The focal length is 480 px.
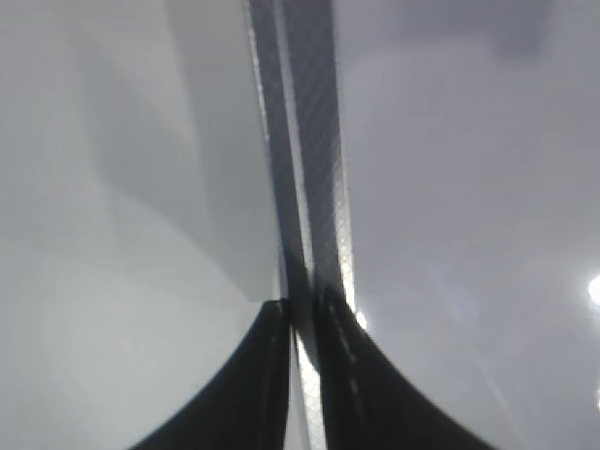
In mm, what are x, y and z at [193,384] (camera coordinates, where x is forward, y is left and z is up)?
(136, 30, -45)

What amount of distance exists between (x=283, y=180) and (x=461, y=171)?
0.043 metres

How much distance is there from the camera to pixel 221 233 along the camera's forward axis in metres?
0.117

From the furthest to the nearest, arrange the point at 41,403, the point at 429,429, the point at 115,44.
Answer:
the point at 41,403, the point at 115,44, the point at 429,429

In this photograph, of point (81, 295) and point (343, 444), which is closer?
point (343, 444)

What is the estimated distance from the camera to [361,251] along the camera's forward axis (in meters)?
0.125

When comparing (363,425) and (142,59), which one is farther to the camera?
(142,59)

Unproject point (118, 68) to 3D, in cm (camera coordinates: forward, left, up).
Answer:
(9.7, 3.7, 3.2)

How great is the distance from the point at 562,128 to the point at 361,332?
0.229ft

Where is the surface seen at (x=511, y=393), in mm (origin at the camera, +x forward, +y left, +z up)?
(155, -67, -53)

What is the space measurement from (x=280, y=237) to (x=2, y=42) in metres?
0.071

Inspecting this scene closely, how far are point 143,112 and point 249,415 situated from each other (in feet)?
0.214

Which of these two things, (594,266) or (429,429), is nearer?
(429,429)

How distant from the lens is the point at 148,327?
12.6cm

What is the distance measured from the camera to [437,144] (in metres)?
0.113

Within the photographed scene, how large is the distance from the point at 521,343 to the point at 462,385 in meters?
0.022

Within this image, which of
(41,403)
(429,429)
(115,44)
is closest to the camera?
(429,429)

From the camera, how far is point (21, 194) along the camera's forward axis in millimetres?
106

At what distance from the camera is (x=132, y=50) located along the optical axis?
0.096 m

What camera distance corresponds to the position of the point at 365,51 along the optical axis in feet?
0.334

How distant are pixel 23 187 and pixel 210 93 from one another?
46 millimetres

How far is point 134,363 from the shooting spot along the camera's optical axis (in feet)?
0.427

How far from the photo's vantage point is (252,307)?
12.8cm
